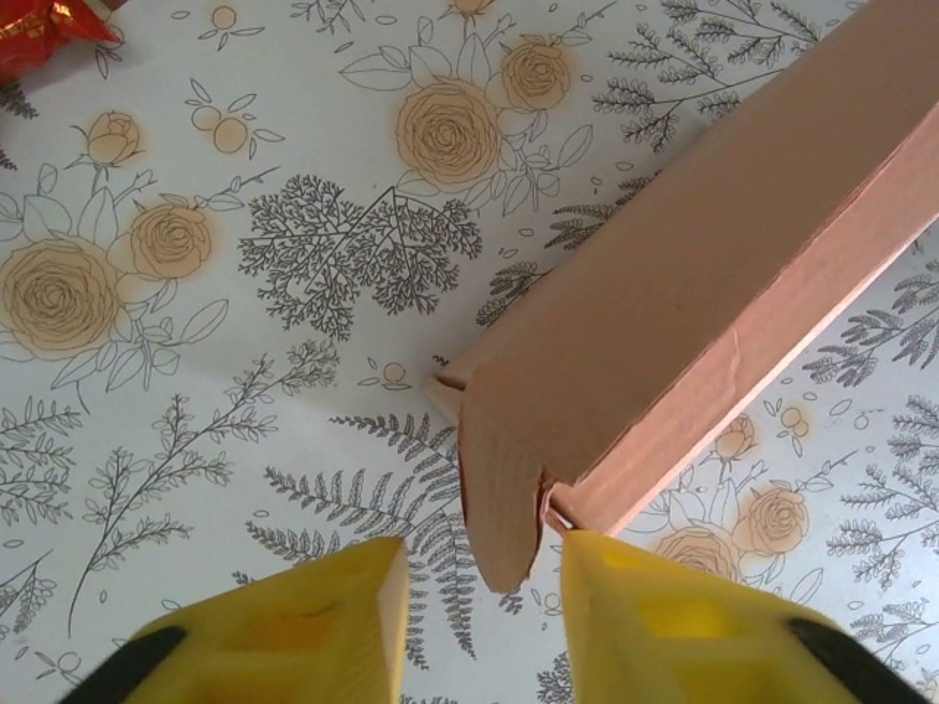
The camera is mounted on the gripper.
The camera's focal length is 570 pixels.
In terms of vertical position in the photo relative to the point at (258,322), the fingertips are further down.
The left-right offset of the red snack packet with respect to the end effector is 13.3 cm to the left.
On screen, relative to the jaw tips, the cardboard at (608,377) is higher.
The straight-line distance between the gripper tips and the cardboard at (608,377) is 4.1 cm.
